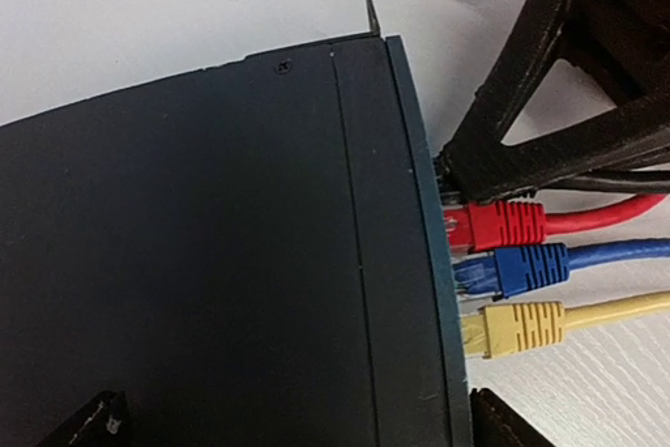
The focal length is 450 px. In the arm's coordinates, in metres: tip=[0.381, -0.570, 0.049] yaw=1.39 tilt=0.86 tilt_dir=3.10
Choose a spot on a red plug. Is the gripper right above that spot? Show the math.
Red plug: at (494, 224)
Where the gripper would land: (293, 423)
Error right in the image ≈ 0.051 m
Error up in the image ≈ 0.047 m
Image right, in the arm's axes = (cos(yaw), sin(yaw)) = (cos(1.39), sin(1.39)) = (0.180, 0.984)
Image up, in the arm's axes = (-sin(yaw), cos(yaw)) = (-0.984, 0.180)
Move = error right · image right + error up · image up = 0.051 · (0.180, 0.984) + 0.047 · (-0.984, 0.180) = (-0.037, 0.059) m
New position = tip + move = (0.381, -0.570) + (-0.037, 0.059) = (0.344, -0.511) m
Length of the move = √((-0.037)² + 0.059²) = 0.070 m
Lined up (within 0.02 m)? 0.070 ≥ 0.02, so no
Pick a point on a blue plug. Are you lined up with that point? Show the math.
Blue plug: at (520, 268)
Where the gripper would land: (293, 423)
Error right in the image ≈ 0.058 m
Error up in the image ≈ 0.035 m
Image right, in the arm's axes = (cos(yaw), sin(yaw)) = (cos(1.39), sin(1.39)) = (0.180, 0.984)
Image up, in the arm's axes = (-sin(yaw), cos(yaw)) = (-0.984, 0.180)
Move = error right · image right + error up · image up = 0.058 · (0.180, 0.984) + 0.035 · (-0.984, 0.180) = (-0.024, 0.063) m
New position = tip + move = (0.381, -0.570) + (-0.024, 0.063) = (0.357, -0.507) m
Length of the move = √((-0.024)² + 0.063²) = 0.067 m
Lined up (within 0.02 m)? 0.067 ≥ 0.02, so no
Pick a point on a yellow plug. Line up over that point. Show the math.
Yellow plug: at (517, 327)
Where the gripper would land: (293, 423)
Error right in the image ≈ 0.055 m
Error up in the image ≈ 0.020 m
Image right, in the arm's axes = (cos(yaw), sin(yaw)) = (cos(1.39), sin(1.39)) = (0.180, 0.984)
Image up, in the arm's axes = (-sin(yaw), cos(yaw)) = (-0.984, 0.180)
Move = error right · image right + error up · image up = 0.055 · (0.180, 0.984) + 0.020 · (-0.984, 0.180) = (-0.010, 0.058) m
New position = tip + move = (0.381, -0.570) + (-0.010, 0.058) = (0.371, -0.512) m
Length of the move = √((-0.010)² + 0.058²) = 0.059 m
Already lined up (within 0.02 m)? 0.059 ≥ 0.02, so no
